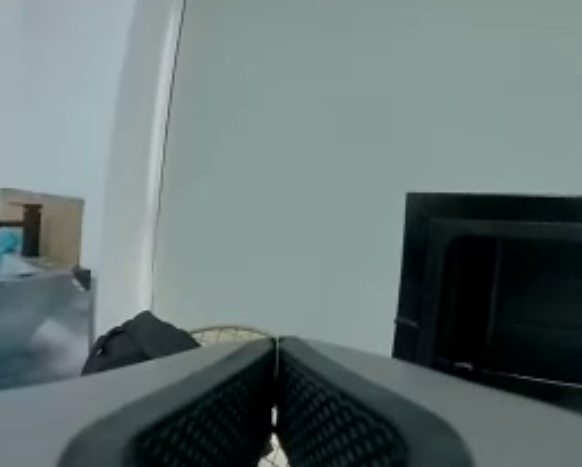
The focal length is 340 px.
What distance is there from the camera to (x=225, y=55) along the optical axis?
100.1 cm

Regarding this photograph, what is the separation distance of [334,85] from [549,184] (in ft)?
2.067

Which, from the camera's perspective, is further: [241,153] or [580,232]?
[241,153]

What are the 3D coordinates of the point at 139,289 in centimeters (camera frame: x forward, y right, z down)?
(108.7, -50.3, 19.5)

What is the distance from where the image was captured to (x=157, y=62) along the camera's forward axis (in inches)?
39.93

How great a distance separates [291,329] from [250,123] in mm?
625

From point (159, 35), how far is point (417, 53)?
2.805ft

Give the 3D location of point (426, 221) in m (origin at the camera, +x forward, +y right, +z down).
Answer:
(0.270, 0.112, -0.008)

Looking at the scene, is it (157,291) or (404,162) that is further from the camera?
(157,291)

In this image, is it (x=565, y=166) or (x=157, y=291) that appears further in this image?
(x=157, y=291)

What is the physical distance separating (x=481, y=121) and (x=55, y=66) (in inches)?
55.67

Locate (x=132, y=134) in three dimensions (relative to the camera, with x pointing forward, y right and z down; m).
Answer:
(0.978, -0.503, -0.300)

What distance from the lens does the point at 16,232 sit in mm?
920

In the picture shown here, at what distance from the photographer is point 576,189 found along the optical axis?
0.702 meters

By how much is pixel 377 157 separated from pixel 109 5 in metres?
1.017

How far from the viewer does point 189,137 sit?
3.481 feet

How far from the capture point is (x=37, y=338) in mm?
759

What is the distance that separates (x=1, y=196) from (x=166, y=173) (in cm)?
74.9

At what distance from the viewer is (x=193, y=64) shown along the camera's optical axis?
3.421ft

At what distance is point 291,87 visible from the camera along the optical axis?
0.935 m

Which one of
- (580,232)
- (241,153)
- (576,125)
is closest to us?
(580,232)

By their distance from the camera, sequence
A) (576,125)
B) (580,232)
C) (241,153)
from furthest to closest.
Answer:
(241,153) → (576,125) → (580,232)

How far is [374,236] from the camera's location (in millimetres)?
890
